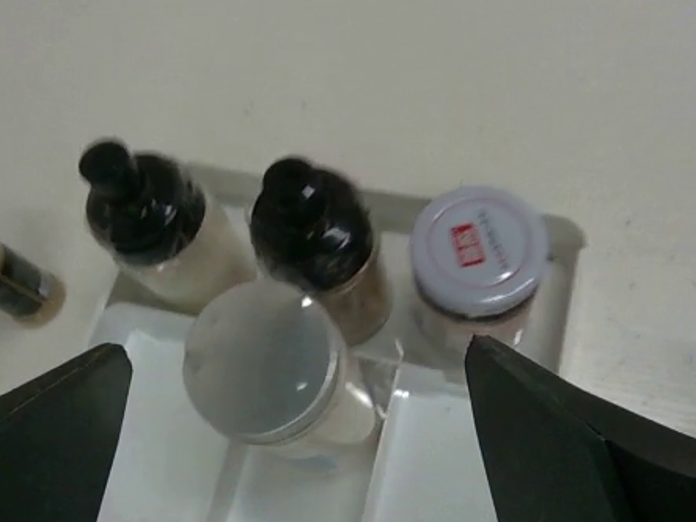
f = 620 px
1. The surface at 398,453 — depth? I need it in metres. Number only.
0.341
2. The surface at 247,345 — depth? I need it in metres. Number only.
0.220
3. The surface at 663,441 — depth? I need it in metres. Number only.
0.085
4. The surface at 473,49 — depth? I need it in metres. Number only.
0.455
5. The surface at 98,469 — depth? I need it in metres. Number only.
0.124
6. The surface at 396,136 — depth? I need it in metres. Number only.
0.434
